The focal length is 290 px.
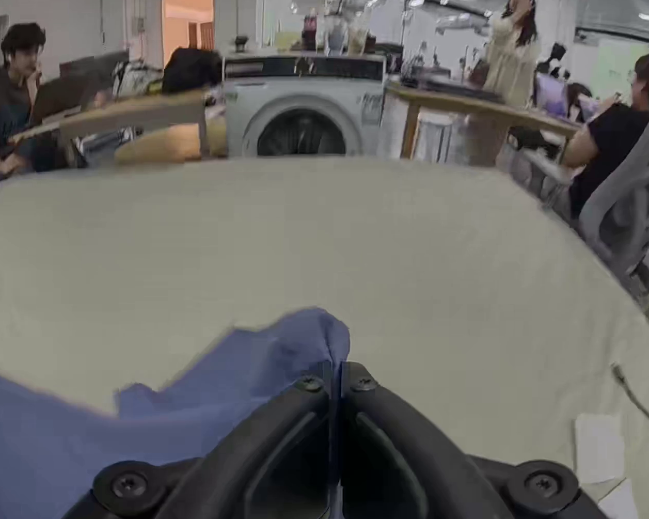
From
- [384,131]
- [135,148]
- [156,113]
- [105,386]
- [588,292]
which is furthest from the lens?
[135,148]

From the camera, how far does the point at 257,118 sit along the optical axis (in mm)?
977

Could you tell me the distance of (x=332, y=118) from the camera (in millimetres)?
994

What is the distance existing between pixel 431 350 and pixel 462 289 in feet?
0.405

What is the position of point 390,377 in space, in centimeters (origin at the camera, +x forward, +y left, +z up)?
(28.2, -6.6, -12.2)

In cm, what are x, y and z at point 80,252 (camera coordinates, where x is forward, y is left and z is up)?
(40.9, 43.8, 0.4)

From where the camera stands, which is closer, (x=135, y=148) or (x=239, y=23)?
(x=135, y=148)

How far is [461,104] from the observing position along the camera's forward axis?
0.903 metres

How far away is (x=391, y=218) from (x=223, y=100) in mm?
799

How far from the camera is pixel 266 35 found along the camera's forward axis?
15.986 ft

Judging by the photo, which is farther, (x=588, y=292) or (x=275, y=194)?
(x=275, y=194)

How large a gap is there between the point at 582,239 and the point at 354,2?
772.3 centimetres

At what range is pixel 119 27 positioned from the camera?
10.623 feet

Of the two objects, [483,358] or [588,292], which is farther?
[588,292]

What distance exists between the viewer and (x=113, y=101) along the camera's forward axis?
2.759 ft

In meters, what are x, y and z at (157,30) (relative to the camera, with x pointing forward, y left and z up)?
(3.875, 3.280, 4.304)

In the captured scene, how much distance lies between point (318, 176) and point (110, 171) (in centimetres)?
64.8

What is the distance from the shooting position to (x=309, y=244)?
457 millimetres

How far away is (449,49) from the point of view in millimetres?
5709

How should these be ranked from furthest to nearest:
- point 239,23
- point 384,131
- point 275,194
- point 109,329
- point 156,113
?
point 239,23
point 384,131
point 156,113
point 275,194
point 109,329

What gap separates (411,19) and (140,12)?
241.40 inches

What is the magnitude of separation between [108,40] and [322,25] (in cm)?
544.9

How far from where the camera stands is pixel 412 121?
3.351 ft
